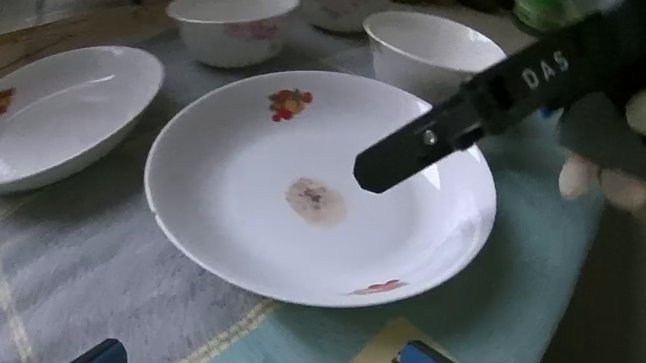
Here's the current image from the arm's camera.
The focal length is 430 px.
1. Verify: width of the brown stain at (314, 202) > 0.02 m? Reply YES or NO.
YES
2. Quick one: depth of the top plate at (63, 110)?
0.296 m
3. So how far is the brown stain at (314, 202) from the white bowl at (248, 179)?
0.040 m
